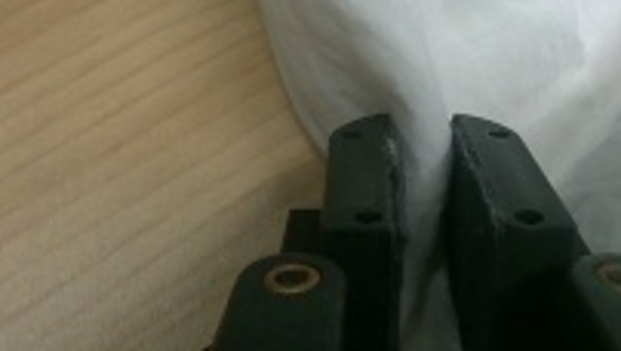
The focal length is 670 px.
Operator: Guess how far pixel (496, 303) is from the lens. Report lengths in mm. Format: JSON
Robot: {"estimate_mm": 77}
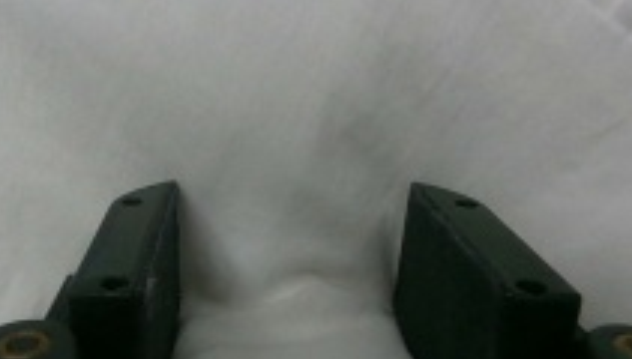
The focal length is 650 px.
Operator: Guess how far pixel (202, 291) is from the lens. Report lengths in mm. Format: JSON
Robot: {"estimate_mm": 142}
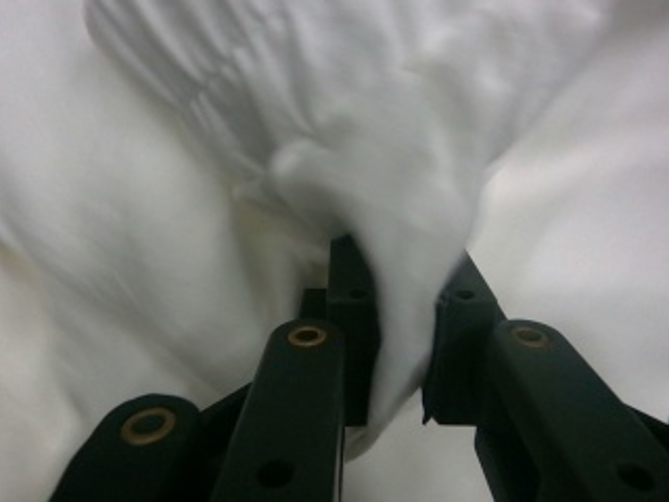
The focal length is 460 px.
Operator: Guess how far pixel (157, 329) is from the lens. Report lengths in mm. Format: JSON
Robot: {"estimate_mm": 124}
